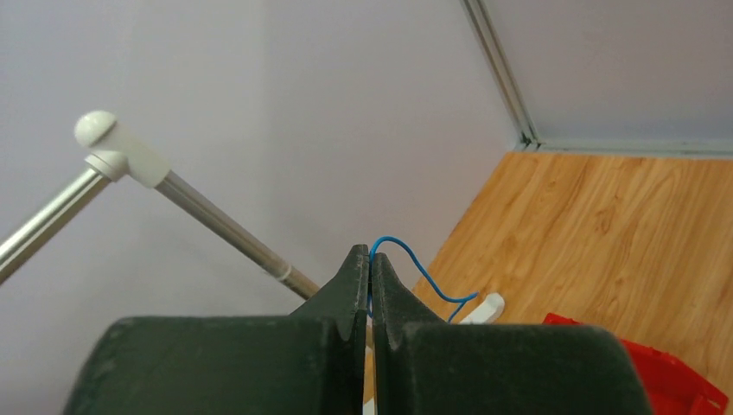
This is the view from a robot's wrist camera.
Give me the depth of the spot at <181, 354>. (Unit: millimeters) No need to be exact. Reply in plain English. Maybe 32mm.
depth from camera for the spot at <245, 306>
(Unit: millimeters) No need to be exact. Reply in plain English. Estimated at 556mm.
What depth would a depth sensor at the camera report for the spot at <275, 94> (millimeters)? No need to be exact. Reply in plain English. That's 537mm.
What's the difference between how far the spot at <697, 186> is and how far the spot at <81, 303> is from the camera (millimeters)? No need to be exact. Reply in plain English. Looks like 144mm.
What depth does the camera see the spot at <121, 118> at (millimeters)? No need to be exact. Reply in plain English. Its depth is about 431mm.
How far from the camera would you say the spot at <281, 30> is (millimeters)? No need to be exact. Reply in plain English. It's about 526mm away.
